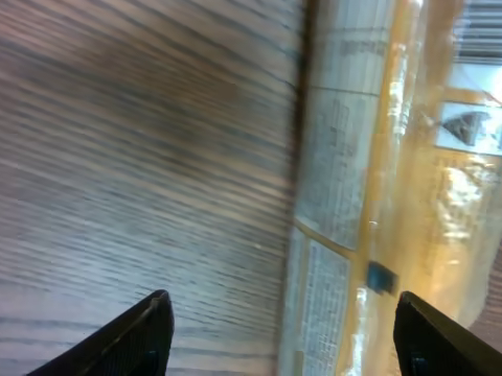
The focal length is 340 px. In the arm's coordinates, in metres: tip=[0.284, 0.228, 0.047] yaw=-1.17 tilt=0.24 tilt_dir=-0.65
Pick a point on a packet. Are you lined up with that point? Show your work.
Packet: pixel (410, 188)
Spot straight below the gripper: (257, 229)
Gap right in the picture: about 0.052 m
Gap up in the picture: about 0.023 m
Picture right, in the arm's axes = (cos(yaw), sin(yaw)) = (cos(-1.17), sin(-1.17)) = (0.390, -0.921)
Picture up, in the arm's axes = (-sin(yaw), cos(yaw)) = (0.921, 0.390)
Move = gap right * picture right + gap up * picture up = 0.052 * (0.390, -0.921) + 0.023 * (0.921, 0.390) = (0.041, -0.039) m
Target = tip + move = (0.284, 0.228) + (0.041, -0.039) = (0.325, 0.189) m
Length of the move = sqrt(0.041^2 + (-0.039)^2) = 0.057 m
Lined up (within 0.02 m)? 0.057 >= 0.02, so no
